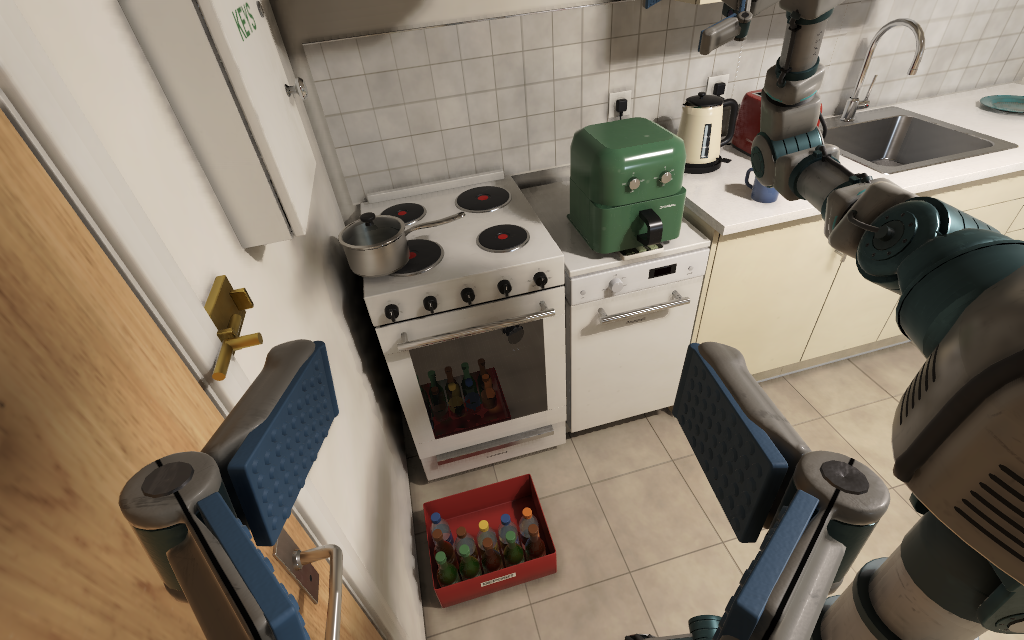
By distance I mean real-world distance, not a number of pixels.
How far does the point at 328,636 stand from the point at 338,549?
10.0 cm

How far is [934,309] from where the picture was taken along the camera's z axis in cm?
44.6

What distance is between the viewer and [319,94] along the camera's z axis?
1468 millimetres

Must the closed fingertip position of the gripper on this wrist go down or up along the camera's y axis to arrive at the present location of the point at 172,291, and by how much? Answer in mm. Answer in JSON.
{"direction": "up", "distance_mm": 43}

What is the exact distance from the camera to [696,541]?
63.18 inches

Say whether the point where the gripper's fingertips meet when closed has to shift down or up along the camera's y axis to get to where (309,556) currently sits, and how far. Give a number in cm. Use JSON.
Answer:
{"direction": "down", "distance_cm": 28.8}

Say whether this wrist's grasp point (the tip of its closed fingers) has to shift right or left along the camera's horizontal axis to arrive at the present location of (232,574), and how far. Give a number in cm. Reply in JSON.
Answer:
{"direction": "left", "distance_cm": 4.0}

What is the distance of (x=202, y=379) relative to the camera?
1.649ft

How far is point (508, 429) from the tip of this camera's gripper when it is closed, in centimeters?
163.3

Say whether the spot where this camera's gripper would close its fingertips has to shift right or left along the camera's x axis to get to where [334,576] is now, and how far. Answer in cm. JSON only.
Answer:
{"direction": "left", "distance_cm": 21.8}

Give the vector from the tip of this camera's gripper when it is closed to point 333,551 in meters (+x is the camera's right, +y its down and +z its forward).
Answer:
(-0.229, 0.282, 0.487)

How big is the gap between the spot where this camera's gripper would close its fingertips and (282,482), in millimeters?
61

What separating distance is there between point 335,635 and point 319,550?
0.352ft

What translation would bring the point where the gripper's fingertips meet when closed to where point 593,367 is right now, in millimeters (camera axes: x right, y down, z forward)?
(280, 147, 1516)

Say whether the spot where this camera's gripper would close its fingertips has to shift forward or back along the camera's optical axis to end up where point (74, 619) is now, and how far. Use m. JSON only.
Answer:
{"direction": "forward", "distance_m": 0.157}

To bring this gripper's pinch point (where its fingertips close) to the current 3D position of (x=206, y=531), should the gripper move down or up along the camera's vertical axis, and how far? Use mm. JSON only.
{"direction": "down", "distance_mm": 18}

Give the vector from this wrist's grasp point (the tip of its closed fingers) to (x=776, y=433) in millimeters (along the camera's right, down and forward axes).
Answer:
(56, 8, -36)

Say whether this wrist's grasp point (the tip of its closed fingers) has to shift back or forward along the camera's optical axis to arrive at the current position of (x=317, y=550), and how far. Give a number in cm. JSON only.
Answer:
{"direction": "forward", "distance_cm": 49.0}

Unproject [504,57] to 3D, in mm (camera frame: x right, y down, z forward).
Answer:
(-24, -835, 1537)
